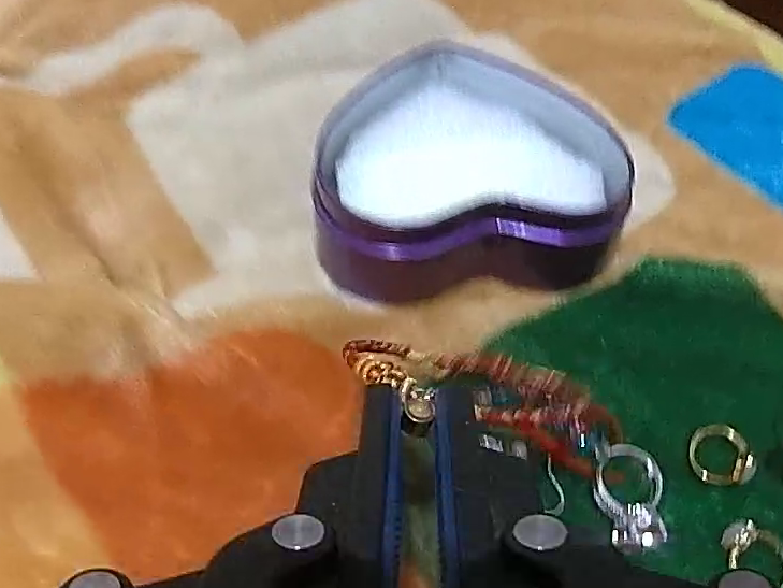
Work out how far the blanket at pixel (44, 332) is from the camera's viewpoint. Measure in inches.
6.0
Camera-to-purple-rimmed jewelry case range? Measure in inches.
7.6
To pick up the purple-rimmed jewelry case, how wide is it across? Measure in inches.
4.0
